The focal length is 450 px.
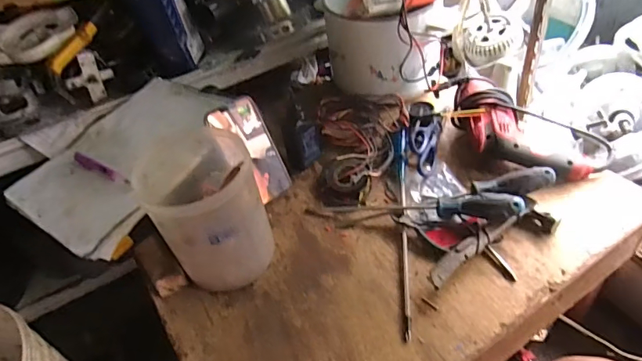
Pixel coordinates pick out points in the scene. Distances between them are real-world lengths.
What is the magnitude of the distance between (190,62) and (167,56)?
1.61 inches

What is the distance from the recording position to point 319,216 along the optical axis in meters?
0.691

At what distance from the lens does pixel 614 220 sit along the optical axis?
603 millimetres

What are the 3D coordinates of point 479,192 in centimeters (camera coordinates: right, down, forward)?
(22.1, 1.7, 62.0)

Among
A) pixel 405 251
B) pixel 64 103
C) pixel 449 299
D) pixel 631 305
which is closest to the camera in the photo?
pixel 449 299

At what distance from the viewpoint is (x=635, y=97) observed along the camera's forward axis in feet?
2.766

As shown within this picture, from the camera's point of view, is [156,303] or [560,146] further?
[560,146]

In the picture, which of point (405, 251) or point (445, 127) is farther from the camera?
point (445, 127)

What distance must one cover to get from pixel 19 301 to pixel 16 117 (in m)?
0.429

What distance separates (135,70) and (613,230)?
32.08 inches

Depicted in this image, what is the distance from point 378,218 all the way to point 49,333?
0.768 metres

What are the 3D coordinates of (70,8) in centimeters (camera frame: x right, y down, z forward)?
(-44.1, -30.3, 82.8)

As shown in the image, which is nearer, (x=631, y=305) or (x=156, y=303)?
(x=156, y=303)

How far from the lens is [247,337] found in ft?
1.855

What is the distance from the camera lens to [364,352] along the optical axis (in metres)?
0.528

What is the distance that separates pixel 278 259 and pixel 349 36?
15.85 inches

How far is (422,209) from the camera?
2.188 ft

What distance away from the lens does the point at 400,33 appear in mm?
717

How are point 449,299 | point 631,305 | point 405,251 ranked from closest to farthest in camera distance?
point 449,299 < point 405,251 < point 631,305

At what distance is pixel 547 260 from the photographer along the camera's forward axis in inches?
22.73

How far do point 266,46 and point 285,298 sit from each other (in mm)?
497

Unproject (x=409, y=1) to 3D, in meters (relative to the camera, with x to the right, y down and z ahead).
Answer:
(0.141, -0.281, 0.709)

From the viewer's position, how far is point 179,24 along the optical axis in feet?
2.684
